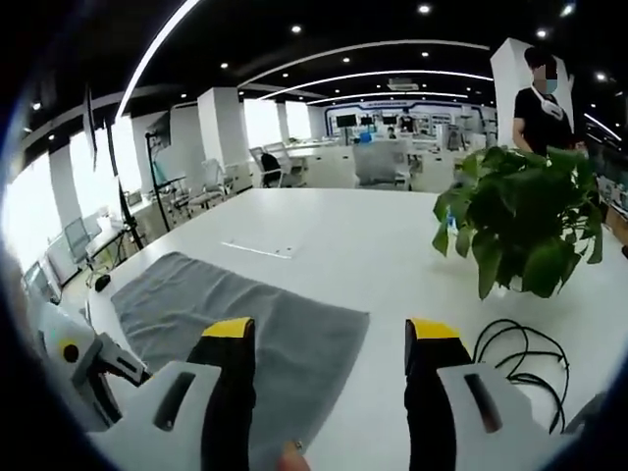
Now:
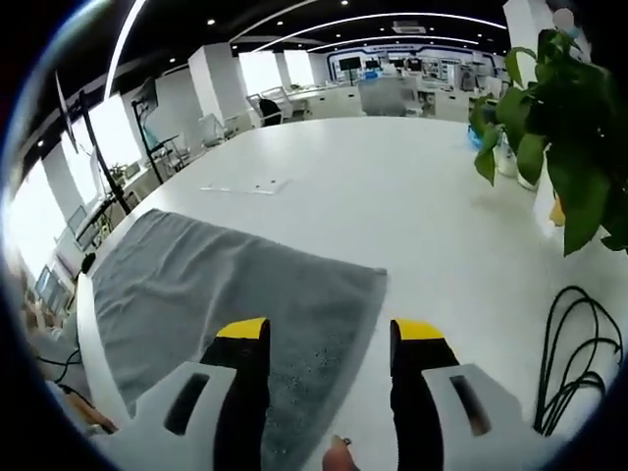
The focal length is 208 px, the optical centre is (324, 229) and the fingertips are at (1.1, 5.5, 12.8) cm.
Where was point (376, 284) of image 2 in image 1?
[361, 324]
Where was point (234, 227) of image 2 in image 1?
[261, 280]
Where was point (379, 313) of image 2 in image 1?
[362, 344]
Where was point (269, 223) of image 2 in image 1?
[290, 280]
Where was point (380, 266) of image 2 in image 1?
[365, 310]
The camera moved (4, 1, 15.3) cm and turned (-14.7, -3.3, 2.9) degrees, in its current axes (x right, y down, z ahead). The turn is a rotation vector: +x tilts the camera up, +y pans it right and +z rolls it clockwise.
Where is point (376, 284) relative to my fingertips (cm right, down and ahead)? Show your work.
Same point in image 1: (361, 324)
Lens distortion: too large to triangulate
Depth by eye ~ 19.6 cm
Right of the camera ~ 5.1 cm
Down from the camera ~ 5.5 cm
Offset = (right, down, depth) - fingertips = (5.1, 5.5, 19.6) - (1.1, 5.5, 12.8) = (4.0, 0.0, 6.8) cm
Between the fingers? no
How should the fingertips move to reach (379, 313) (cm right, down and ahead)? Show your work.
Same point in image 1: (362, 344)
Lens distortion: too large to triangulate
Depth by eye ~ 17.2 cm
Right of the camera ~ 4.9 cm
Down from the camera ~ 7.6 cm
Offset = (right, down, depth) - fingertips = (4.9, 7.6, 17.2) - (1.1, 5.5, 12.8) = (3.8, 2.1, 4.4) cm
Between the fingers? no
